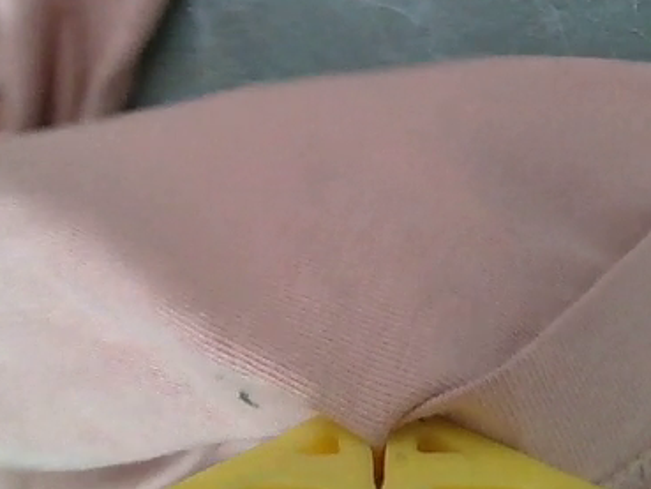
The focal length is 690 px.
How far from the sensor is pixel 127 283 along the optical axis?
0.104 m

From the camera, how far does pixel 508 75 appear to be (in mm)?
130

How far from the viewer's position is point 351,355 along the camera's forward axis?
0.089 meters

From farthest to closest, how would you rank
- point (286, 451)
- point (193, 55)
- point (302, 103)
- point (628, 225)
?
point (193, 55), point (302, 103), point (628, 225), point (286, 451)

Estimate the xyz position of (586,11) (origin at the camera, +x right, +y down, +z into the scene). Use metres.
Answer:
(0.056, -0.050, 0.141)

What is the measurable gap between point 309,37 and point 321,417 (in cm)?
11.8

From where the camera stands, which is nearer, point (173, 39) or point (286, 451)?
point (286, 451)

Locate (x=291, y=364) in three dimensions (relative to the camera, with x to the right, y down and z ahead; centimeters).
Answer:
(-0.4, 1.5, 8.9)

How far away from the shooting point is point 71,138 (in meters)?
0.130

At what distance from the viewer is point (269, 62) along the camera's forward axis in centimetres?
18.6

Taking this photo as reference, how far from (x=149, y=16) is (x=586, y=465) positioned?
0.172m

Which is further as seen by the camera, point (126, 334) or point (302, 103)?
point (302, 103)

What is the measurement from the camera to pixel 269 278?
9.9 cm

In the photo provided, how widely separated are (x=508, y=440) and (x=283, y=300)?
0.034 meters

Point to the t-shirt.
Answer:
(394, 244)

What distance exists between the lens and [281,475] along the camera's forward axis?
75 mm

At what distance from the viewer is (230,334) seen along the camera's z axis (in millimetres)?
94
